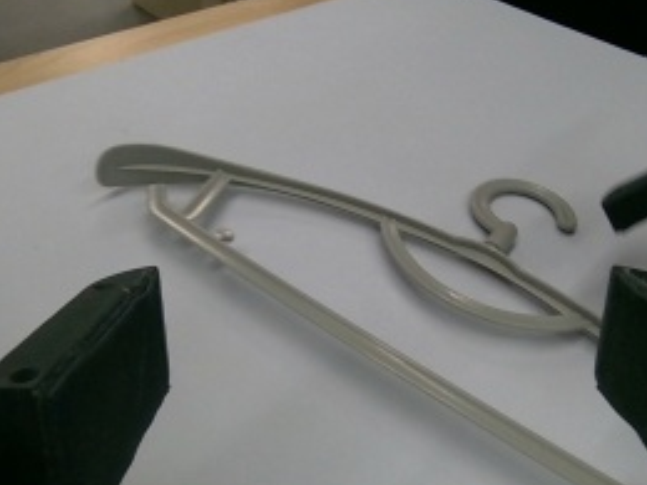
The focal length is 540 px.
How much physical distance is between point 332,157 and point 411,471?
215 mm

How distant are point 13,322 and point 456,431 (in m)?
0.210

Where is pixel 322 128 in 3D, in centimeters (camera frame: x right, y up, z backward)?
(-0.1, 8.2, -39.1)

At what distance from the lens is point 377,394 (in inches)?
9.36

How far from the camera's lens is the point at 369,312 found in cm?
27.2

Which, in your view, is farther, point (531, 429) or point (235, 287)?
point (235, 287)

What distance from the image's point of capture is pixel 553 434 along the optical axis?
0.228 meters

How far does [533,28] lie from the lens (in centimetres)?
54.9

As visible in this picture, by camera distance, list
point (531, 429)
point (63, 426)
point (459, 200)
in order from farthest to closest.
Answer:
point (459, 200) → point (531, 429) → point (63, 426)

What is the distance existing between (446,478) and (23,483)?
183 millimetres

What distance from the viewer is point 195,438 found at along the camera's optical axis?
0.218 m

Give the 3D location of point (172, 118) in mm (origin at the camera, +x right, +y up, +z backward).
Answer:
(-108, 89, -390)

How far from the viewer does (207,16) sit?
0.546 m

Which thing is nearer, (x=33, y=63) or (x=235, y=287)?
(x=235, y=287)

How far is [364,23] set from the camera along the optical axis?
532 millimetres

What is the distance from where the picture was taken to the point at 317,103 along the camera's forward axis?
0.416 m

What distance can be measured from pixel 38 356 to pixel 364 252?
0.796 feet

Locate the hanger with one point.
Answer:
(394, 227)
